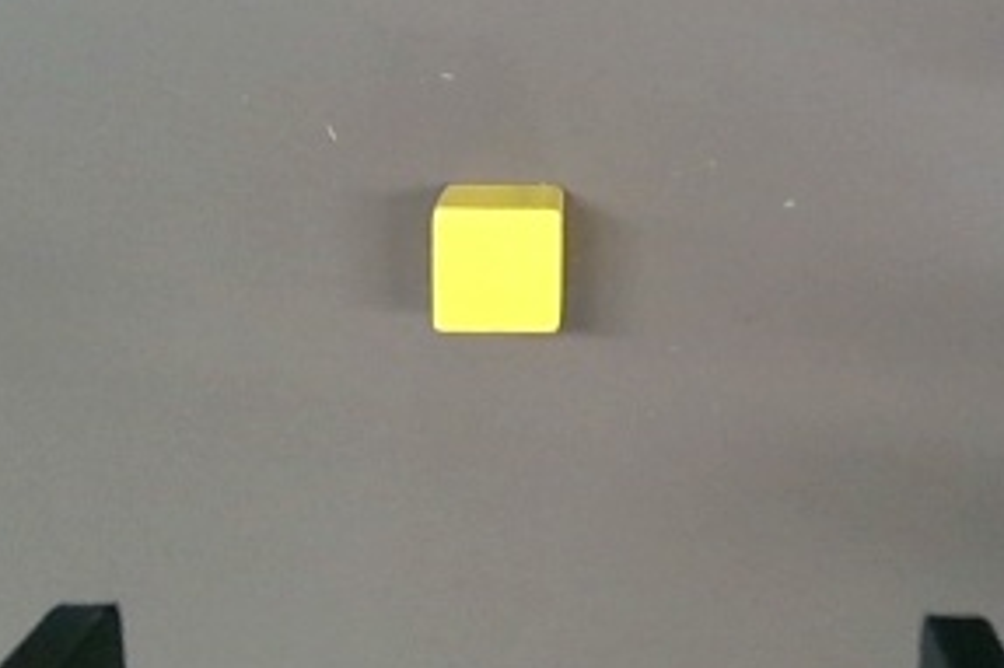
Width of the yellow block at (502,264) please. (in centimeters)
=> 5.1 cm
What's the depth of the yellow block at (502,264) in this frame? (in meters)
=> 0.522 m
